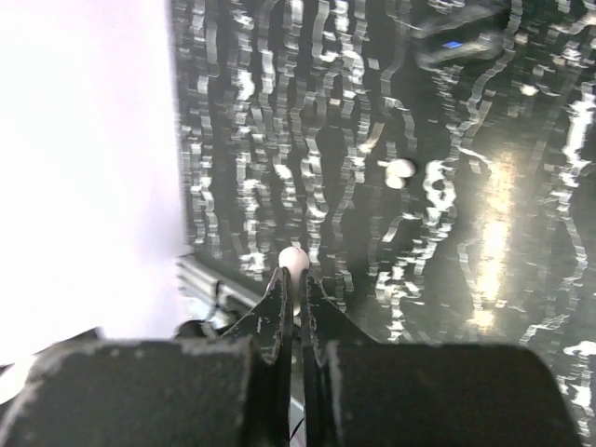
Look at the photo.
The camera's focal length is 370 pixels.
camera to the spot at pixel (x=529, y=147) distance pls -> About 26.4 cm.
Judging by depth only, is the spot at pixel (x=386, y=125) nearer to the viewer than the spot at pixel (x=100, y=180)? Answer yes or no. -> yes
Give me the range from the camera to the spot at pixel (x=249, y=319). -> It's roughly 9.3 cm from the lens.
